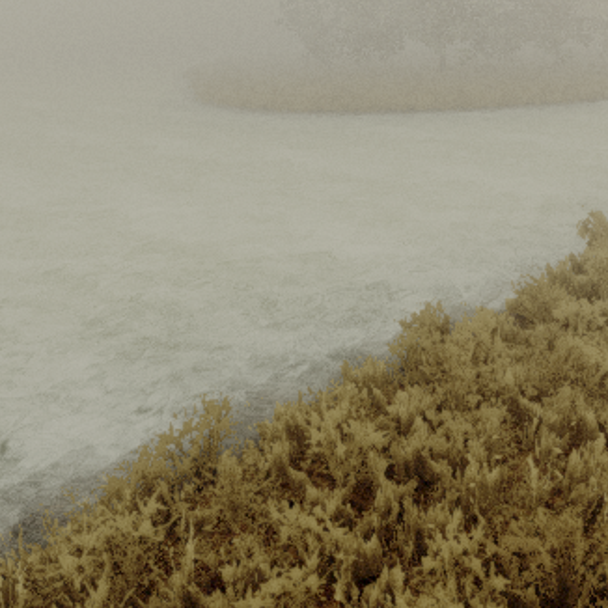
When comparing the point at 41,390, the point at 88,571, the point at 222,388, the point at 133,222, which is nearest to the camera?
the point at 88,571

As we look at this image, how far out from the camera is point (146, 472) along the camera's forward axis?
418cm

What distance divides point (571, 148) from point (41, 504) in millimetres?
16091

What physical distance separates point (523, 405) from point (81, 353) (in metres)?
5.10

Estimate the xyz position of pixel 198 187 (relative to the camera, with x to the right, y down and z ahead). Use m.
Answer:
(-2.45, -2.86, 14.61)

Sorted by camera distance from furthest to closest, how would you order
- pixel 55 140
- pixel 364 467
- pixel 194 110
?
pixel 194 110
pixel 55 140
pixel 364 467

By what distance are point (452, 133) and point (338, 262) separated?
11.5m

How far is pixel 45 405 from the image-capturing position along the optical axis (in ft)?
21.2

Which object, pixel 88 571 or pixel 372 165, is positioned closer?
pixel 88 571

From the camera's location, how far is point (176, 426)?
5747mm

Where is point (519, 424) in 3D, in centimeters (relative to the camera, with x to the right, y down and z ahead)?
(187, 102, 506)

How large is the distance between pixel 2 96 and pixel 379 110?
27817mm

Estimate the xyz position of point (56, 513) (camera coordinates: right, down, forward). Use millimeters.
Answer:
(-1755, 1495, 4836)

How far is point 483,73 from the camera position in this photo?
3172 centimetres

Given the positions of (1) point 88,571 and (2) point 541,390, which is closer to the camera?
(1) point 88,571

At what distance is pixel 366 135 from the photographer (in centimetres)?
1926

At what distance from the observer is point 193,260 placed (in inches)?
404

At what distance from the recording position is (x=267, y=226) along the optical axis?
11.6 m

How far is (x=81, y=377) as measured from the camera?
6.94 metres

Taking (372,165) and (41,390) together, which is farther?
(372,165)

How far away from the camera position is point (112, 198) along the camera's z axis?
46.3 ft

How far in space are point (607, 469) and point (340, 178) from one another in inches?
454

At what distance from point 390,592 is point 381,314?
4.18 meters
